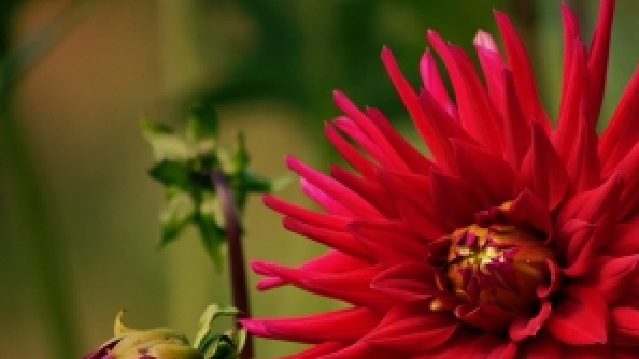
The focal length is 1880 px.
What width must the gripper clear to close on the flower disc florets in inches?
1.0
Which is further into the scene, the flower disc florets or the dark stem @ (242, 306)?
dark stem
